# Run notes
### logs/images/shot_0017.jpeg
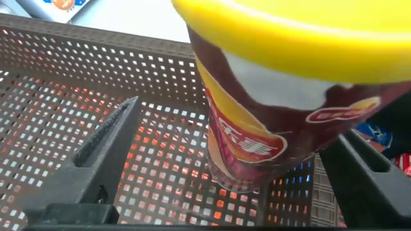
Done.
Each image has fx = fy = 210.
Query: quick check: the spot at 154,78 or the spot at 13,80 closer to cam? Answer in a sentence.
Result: Between the spot at 13,80 and the spot at 154,78, the nearer to the camera turns out to be the spot at 154,78.
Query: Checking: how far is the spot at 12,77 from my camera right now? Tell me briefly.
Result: The spot at 12,77 is at a depth of 31 centimetres.
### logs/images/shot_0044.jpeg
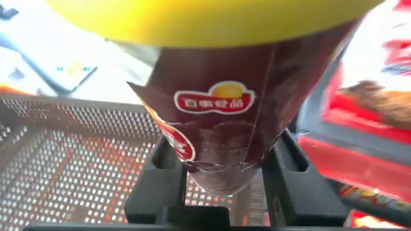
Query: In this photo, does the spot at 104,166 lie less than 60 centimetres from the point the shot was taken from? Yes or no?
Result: Yes.
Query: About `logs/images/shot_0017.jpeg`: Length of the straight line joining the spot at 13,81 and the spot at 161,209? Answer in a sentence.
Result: Going straight from the spot at 13,81 to the spot at 161,209 covers 30 centimetres.
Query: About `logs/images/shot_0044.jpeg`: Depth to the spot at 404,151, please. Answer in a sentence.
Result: The camera sees the spot at 404,151 at a depth of 22 centimetres.
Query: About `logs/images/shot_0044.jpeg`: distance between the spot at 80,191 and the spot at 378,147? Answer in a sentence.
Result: The distance from the spot at 80,191 to the spot at 378,147 is 45 centimetres.
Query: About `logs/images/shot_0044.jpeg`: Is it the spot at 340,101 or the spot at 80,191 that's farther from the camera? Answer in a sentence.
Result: Checking the spot at 340,101 against the spot at 80,191, the farther from the camera turns out to be the spot at 80,191.
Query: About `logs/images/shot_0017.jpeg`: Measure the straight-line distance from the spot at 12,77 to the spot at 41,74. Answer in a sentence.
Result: Measured point to point, the spot at 12,77 and the spot at 41,74 are 5 centimetres apart.
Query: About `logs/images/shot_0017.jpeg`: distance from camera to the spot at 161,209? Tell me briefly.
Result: The depth of the spot at 161,209 is 22 centimetres.
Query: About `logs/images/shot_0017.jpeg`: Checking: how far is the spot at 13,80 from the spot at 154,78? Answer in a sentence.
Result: Going straight from the spot at 13,80 to the spot at 154,78 covers 24 centimetres.
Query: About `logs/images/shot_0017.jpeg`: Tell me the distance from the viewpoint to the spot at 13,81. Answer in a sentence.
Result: The spot at 13,81 appears at a camera distance of 31 centimetres.
